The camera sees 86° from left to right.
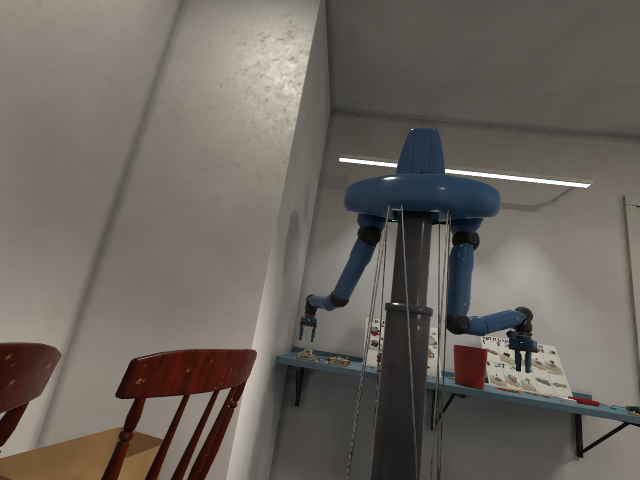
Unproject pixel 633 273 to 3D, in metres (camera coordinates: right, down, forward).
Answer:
(1.933, 0.207, 2.103)

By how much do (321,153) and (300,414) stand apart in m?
1.680

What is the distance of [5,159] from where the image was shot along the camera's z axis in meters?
0.935

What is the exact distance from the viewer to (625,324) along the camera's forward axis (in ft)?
6.722

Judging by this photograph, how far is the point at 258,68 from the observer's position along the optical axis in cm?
152.1

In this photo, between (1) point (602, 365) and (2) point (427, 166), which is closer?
(2) point (427, 166)

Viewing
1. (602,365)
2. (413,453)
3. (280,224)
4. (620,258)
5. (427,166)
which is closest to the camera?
(413,453)

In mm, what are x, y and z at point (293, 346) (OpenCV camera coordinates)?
(-165, 661, 2117)

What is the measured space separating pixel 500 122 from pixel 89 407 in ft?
9.179

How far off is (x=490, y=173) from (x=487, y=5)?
0.861 m

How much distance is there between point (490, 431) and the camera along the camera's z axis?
6.360 ft

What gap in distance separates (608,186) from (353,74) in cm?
186.2

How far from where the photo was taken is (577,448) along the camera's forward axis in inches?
73.87

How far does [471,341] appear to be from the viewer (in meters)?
2.075

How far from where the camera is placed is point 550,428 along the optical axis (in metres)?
1.925

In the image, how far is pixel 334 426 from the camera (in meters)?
1.993

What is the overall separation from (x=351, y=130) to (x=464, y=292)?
5.114 feet

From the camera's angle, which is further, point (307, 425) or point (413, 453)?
point (307, 425)

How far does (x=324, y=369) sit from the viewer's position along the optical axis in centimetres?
155.0

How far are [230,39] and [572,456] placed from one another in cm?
280.3

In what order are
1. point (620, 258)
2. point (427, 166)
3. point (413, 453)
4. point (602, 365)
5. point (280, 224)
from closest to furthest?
point (413, 453) < point (280, 224) < point (427, 166) < point (602, 365) < point (620, 258)

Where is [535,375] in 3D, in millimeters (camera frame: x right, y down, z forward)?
(1165, 732, 1843)

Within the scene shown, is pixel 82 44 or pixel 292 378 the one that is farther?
pixel 292 378
